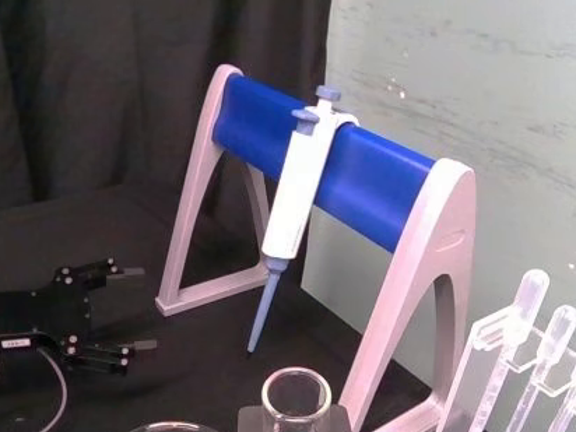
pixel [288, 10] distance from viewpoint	34.4 inches.
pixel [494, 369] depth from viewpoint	14.6 inches.
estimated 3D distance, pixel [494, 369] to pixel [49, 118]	27.7 inches.
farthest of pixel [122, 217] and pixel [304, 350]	Pixel [122, 217].
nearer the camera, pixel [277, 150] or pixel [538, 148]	Pixel [277, 150].
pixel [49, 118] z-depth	31.8 inches.
